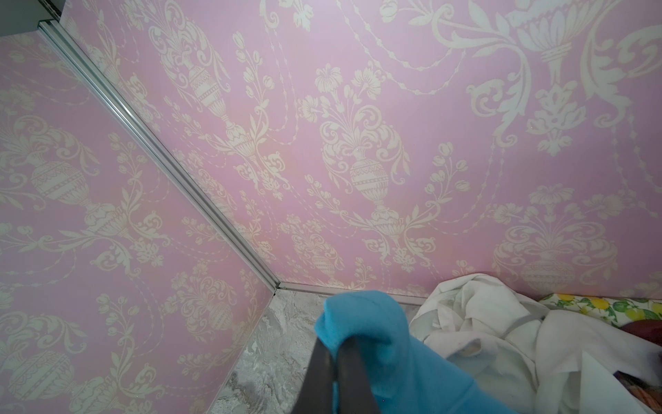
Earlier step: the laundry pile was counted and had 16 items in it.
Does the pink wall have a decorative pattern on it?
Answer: Yes, it does.
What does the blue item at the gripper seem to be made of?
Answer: It seems to be made of soft fabric.
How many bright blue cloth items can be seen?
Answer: There is one bright blue cloth item.
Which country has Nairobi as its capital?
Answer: Kenya
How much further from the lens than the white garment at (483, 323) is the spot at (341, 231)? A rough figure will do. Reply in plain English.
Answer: Estimated 8 inches.
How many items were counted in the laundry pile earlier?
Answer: The laundry pile was counted at 16 items.
